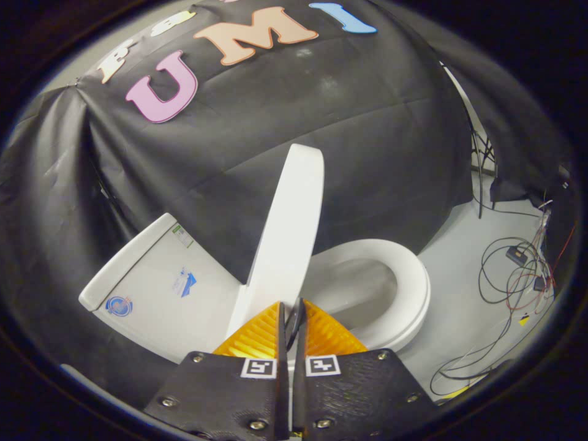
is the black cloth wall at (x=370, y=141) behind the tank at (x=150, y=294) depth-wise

Yes.

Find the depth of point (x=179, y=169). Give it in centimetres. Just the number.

62

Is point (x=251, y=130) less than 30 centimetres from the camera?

No.

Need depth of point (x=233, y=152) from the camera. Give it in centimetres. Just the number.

59

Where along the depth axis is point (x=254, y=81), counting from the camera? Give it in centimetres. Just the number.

48

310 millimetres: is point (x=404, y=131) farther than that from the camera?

Yes.

